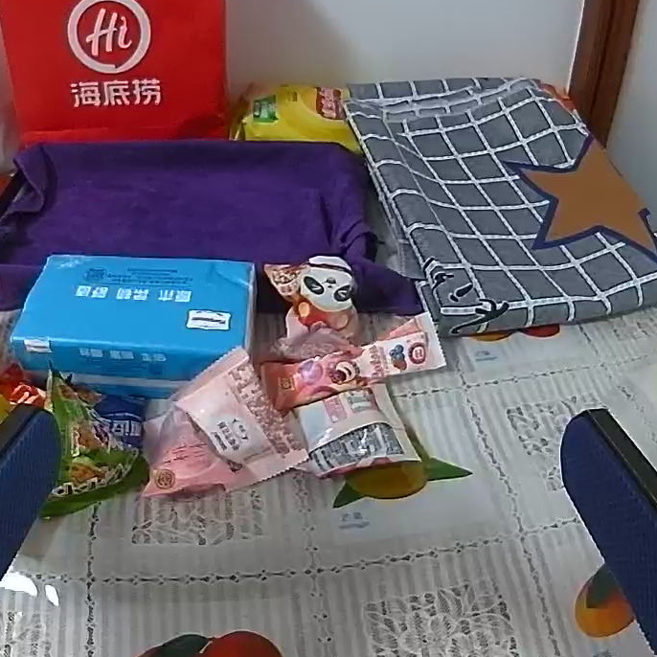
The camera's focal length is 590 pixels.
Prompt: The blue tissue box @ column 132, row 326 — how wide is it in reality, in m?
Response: approximately 0.093 m

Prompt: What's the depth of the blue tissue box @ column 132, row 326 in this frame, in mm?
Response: approximately 353 mm

